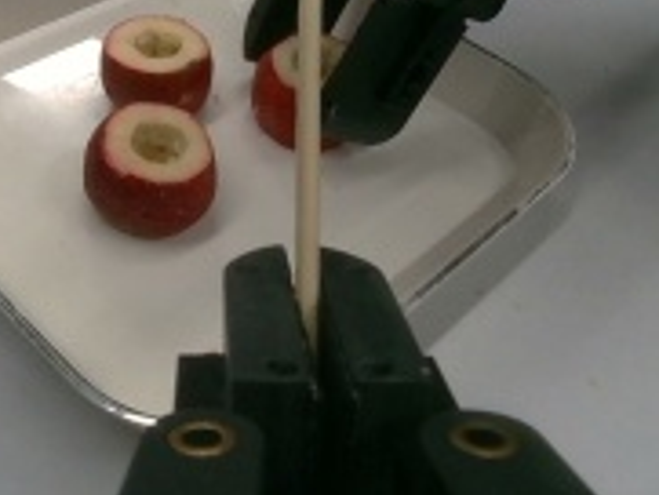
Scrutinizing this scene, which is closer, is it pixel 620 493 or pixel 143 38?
pixel 620 493

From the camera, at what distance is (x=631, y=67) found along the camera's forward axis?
274mm

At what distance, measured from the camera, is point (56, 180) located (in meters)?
0.188

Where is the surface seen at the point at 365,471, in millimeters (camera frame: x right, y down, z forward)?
(3, 21, 76)

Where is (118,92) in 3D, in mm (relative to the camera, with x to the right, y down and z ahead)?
(-54, -39, 196)

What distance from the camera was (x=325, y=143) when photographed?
212 mm

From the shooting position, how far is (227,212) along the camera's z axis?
0.192 meters

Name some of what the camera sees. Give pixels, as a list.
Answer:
- thin wooden skewer (307, 52)

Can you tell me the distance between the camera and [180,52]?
0.658ft

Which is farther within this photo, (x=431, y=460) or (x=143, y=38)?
(x=143, y=38)

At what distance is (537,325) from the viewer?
191mm

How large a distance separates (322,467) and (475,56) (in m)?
0.170

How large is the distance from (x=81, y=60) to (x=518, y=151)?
4.90 inches

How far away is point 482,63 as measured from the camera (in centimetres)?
22.9

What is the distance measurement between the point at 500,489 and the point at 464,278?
5.26 inches

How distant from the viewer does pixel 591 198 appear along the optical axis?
0.226 m

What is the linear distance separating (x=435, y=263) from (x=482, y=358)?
2.6cm

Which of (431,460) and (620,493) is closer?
(431,460)
